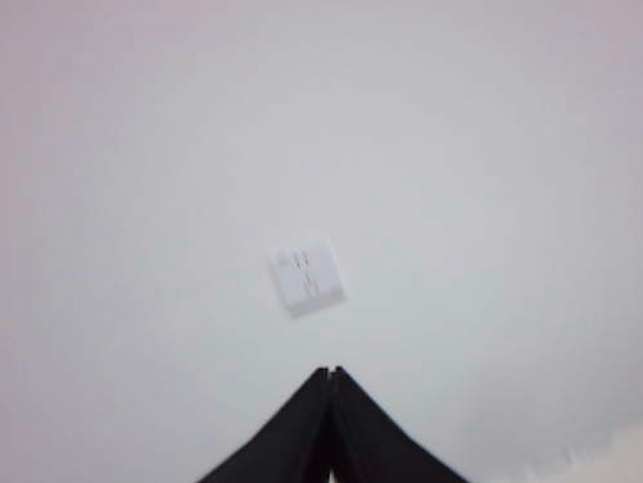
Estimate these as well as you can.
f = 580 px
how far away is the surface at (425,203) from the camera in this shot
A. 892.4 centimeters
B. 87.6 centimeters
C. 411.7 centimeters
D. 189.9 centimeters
B.
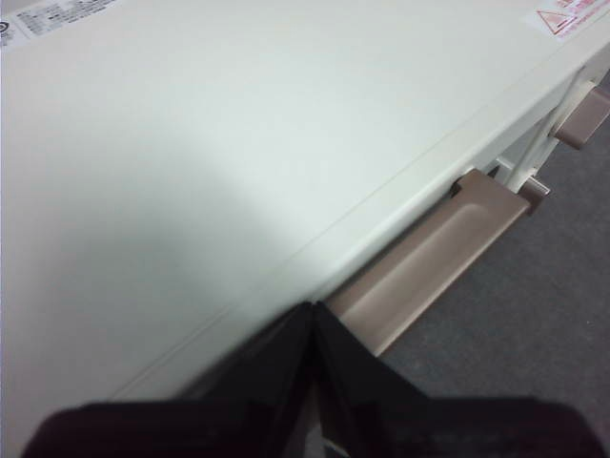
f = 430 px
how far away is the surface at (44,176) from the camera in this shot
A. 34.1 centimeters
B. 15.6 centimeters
B.
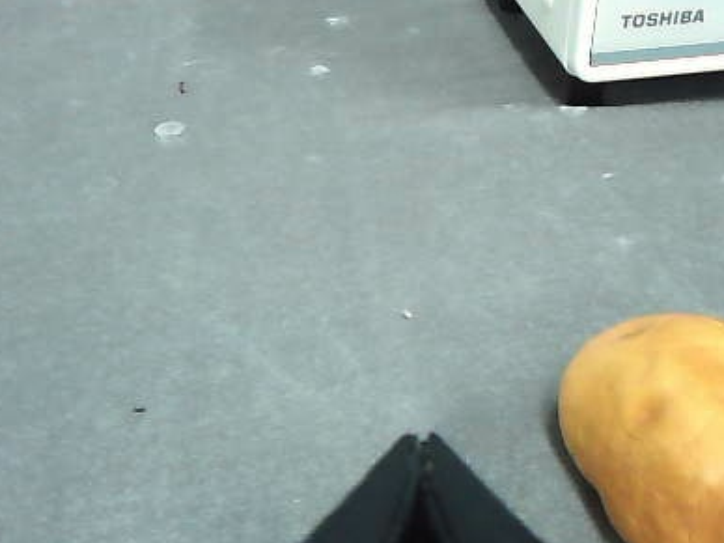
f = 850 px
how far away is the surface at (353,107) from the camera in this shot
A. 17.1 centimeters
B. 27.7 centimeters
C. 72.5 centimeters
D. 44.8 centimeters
D.
